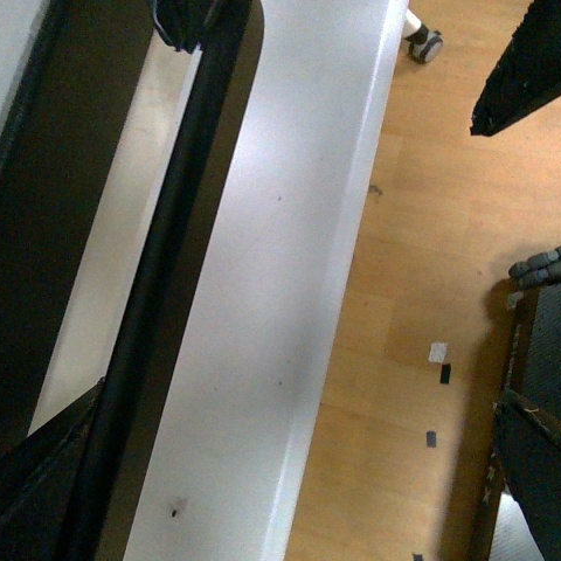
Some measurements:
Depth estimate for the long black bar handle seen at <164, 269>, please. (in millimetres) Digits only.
81

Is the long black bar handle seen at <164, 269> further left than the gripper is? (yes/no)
Yes.

